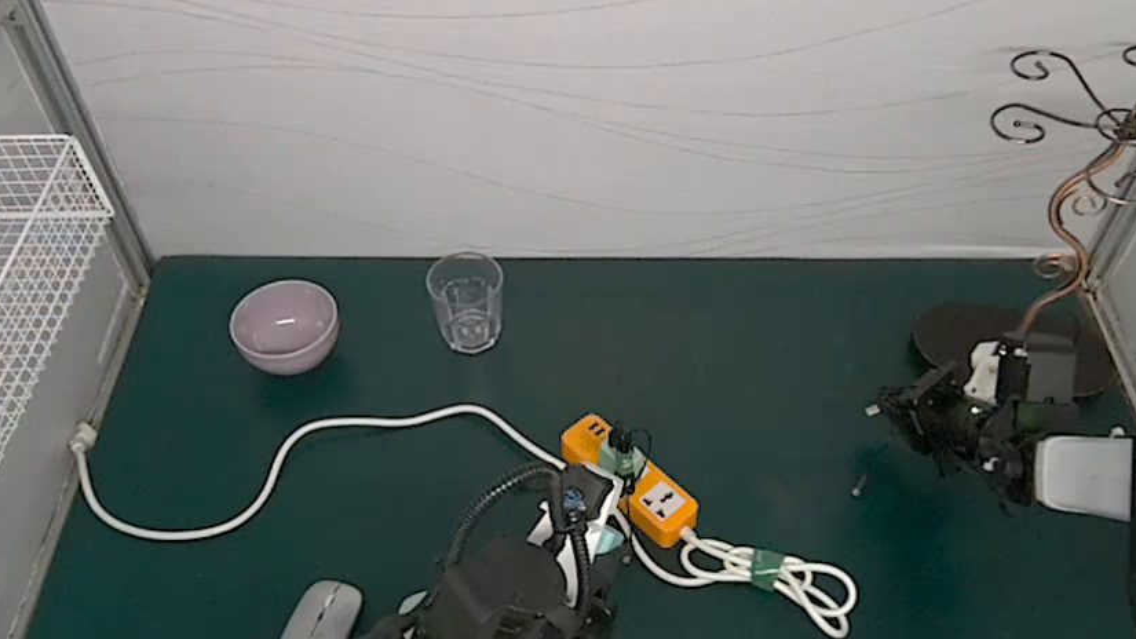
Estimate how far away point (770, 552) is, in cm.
96.4
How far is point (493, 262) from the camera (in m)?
1.128
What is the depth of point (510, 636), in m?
0.578
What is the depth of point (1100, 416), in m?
1.105
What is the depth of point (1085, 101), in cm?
94.6
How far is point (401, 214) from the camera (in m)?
1.212
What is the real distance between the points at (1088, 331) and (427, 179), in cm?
79.3
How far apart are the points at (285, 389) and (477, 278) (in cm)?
24.6
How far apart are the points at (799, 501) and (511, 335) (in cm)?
37.4
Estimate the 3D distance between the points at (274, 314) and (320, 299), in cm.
5.7
